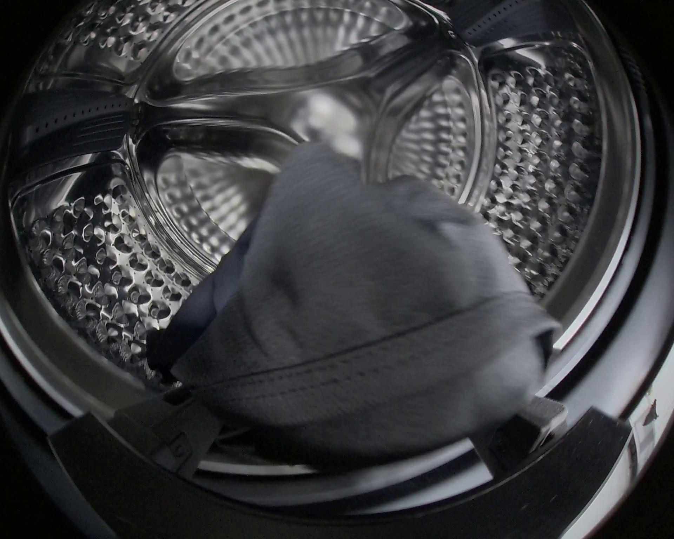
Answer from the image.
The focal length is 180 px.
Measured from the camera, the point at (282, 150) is 160 mm away.
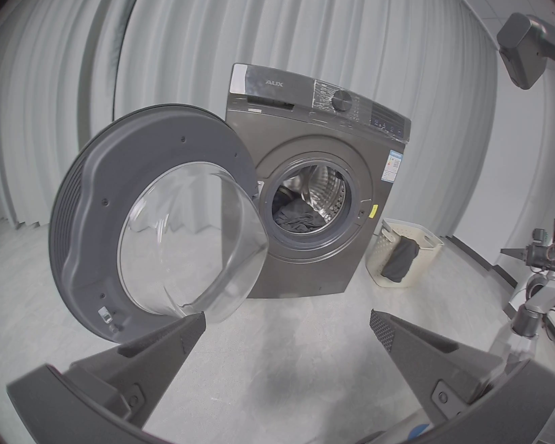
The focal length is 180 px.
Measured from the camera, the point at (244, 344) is 550 mm away.
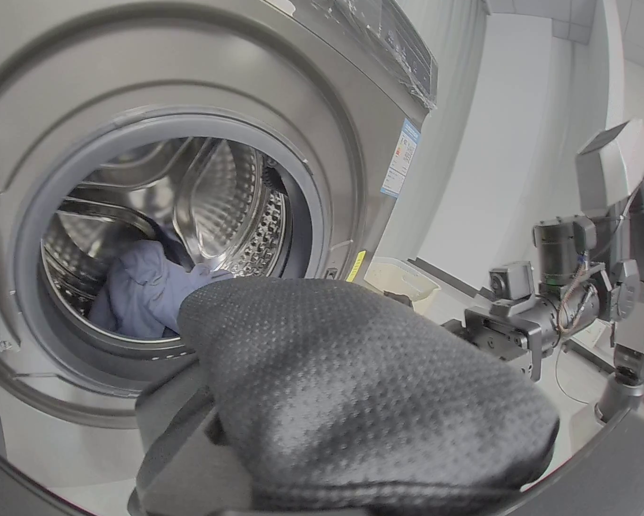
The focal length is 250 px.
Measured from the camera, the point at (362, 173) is 293 mm away.
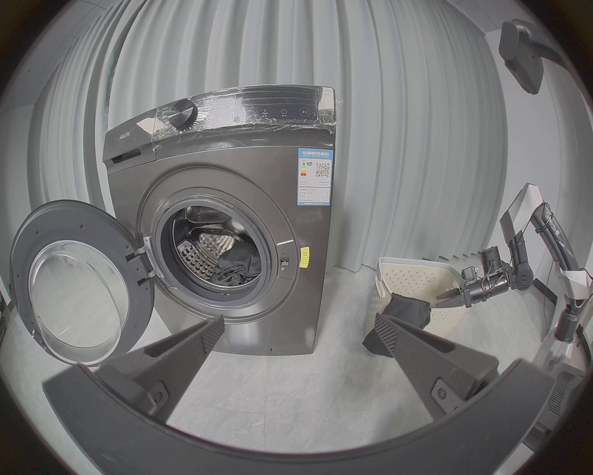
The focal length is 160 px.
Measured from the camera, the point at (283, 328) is 466 mm away.
